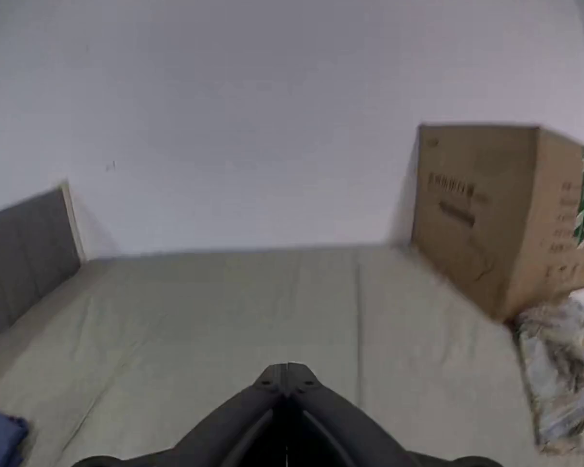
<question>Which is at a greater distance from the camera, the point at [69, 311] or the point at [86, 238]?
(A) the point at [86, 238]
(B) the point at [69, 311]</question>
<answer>(A) the point at [86, 238]</answer>
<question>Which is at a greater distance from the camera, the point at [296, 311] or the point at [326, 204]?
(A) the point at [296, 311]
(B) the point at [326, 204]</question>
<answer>(B) the point at [326, 204]</answer>
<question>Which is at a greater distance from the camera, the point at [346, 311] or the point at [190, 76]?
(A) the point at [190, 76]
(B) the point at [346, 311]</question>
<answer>(A) the point at [190, 76]</answer>
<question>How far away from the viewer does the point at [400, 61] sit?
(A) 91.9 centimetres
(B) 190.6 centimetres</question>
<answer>(A) 91.9 centimetres</answer>
